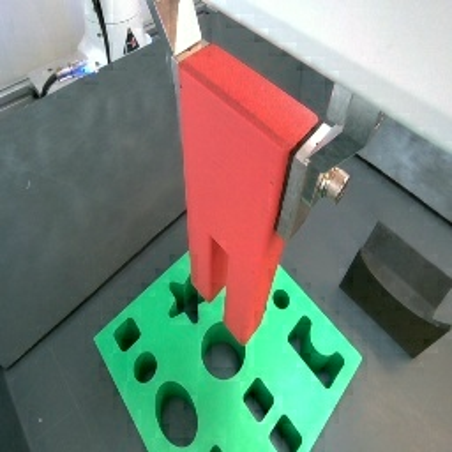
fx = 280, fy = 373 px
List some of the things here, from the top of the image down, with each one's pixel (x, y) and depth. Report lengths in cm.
- black curved block: [391, 281], 43.2 cm
- green shape sorter board: [278, 391], 30.7 cm

